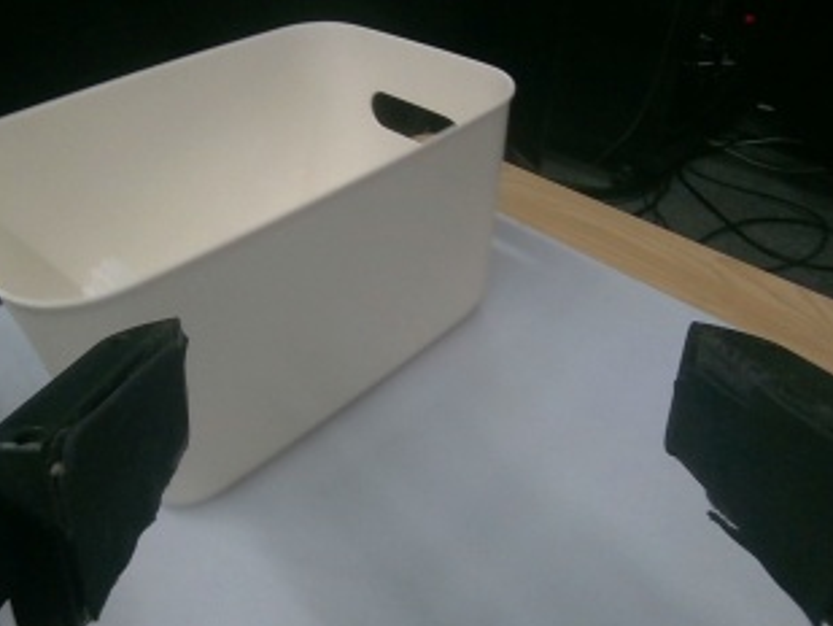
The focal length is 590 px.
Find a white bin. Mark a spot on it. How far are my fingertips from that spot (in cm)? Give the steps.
Where the fingertips would meet: at (414, 354), depth ≈ 11.2 cm
White bin: at (203, 192), depth ≈ 39.7 cm
Ahead = object depth - fingertip depth = 39.7 - 11.2 = 28.5 cm
Right of the fingertips ≈ -12.0 cm
Down from the fingertips ≈ -9.2 cm
Straight-line distance = √(ahead² + right² + down²) = √(28.5² + (-12.0)² + (-9.2)²) = 32.3 cm
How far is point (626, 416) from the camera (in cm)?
32.0
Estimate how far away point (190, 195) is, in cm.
39.1
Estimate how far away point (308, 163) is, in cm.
43.9
